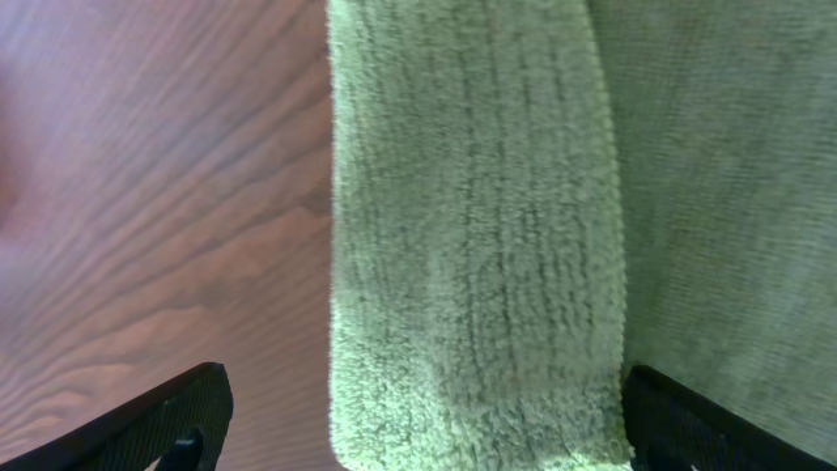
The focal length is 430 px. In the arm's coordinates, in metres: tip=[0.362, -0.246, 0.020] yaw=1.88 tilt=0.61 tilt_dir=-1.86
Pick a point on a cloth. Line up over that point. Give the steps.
Cloth: pixel (478, 296)
Where the gripper would land: (446, 364)
Error right in the picture ≈ 0.007 m
Error up in the picture ≈ 0.019 m
Picture right, in the arm's axes = (cos(yaw), sin(yaw)) = (cos(1.88), sin(1.88)) = (-0.304, 0.953)
Picture up, in the arm's axes = (-sin(yaw), cos(yaw)) = (-0.953, -0.304)
Move = error right × picture right + error up × picture up = 0.007 × (-0.304, 0.953) + 0.019 × (-0.953, -0.304) = (-0.020, 0.001) m
Target = tip + move = (0.362, -0.246) + (-0.020, 0.001) = (0.342, -0.245) m
Length of the move = √((-0.020)² + 0.001²) = 0.02002 m
Already lined up (within 0.02 m)? 0.02002 ≥ 0.02, so no
